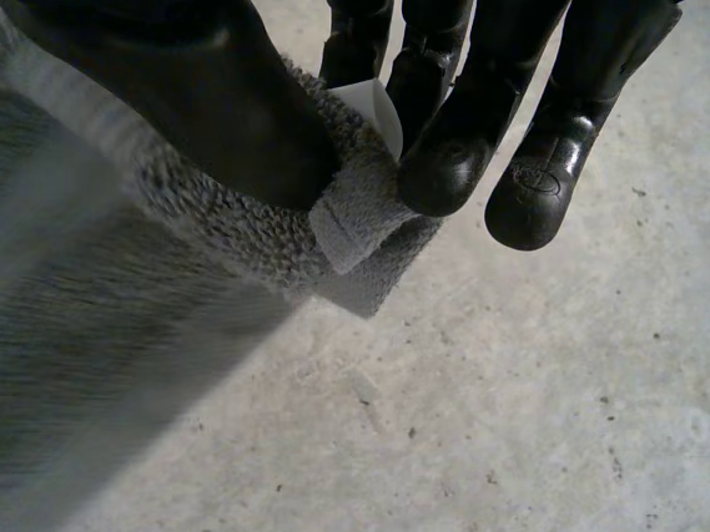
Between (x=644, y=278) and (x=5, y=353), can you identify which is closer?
(x=5, y=353)

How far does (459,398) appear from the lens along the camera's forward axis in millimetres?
562

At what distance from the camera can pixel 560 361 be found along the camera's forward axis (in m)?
0.606

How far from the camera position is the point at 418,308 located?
0.571 meters

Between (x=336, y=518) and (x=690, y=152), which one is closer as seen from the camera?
(x=336, y=518)

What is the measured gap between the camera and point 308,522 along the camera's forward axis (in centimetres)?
49.6

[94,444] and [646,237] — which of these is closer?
[94,444]

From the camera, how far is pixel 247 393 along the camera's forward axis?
50.6 centimetres

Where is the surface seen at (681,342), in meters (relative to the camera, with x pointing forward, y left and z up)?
(0.659, -0.447, -0.104)

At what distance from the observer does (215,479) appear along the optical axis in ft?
1.585

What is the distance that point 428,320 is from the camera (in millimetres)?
571

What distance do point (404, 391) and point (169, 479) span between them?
251 millimetres

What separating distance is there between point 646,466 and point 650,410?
0.069m

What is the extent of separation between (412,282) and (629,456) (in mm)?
352

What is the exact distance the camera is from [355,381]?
535 millimetres

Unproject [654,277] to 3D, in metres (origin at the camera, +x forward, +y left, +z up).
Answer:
(0.668, -0.416, -0.016)

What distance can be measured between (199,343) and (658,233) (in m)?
0.631

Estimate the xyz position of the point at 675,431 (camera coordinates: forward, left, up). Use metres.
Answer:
(0.629, -0.417, -0.216)

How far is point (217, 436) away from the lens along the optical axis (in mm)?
491

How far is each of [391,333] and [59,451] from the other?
34.0 centimetres

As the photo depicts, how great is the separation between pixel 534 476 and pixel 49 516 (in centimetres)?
49.5
